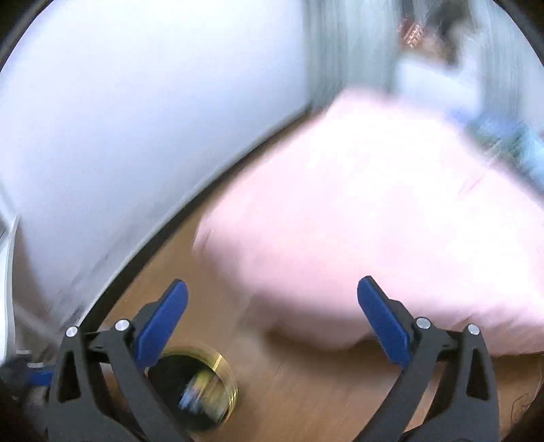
point [150, 285] camera range ... 88.4 cm
point [135, 193] depth (from camera) ... 84.2 cm
point [234, 353] camera range ... 65.8 cm
distance camera to point [287, 379] ... 58.1 cm
